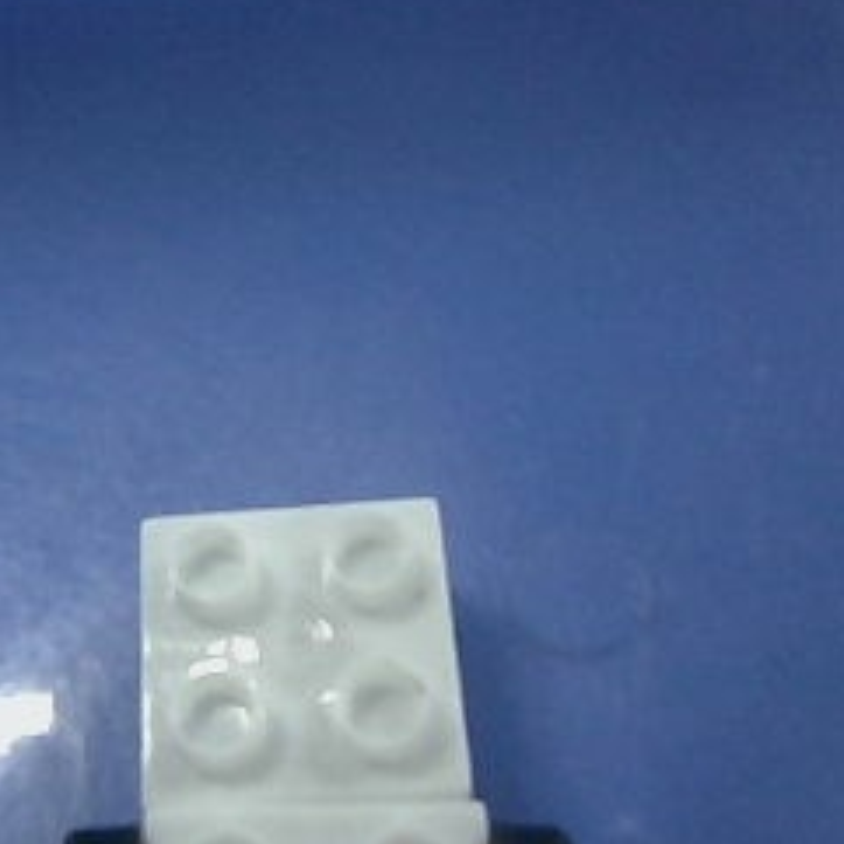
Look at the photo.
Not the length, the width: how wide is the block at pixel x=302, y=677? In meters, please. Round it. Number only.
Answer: 0.03
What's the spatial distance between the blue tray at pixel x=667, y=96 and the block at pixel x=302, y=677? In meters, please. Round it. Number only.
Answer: 0.11
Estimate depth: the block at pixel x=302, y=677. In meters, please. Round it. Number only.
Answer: 0.16
